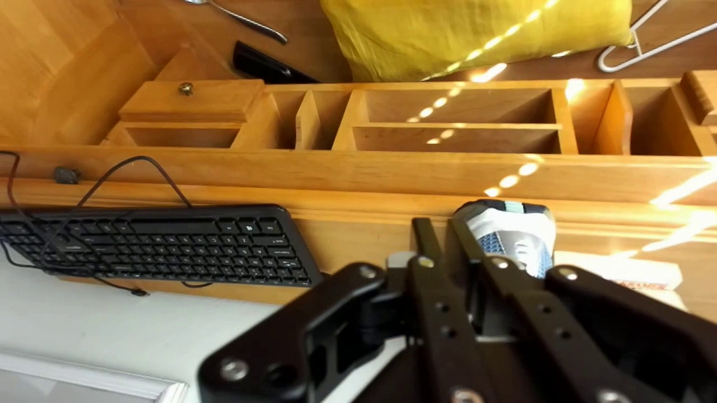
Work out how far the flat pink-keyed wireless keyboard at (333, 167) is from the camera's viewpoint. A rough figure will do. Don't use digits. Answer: Not found.
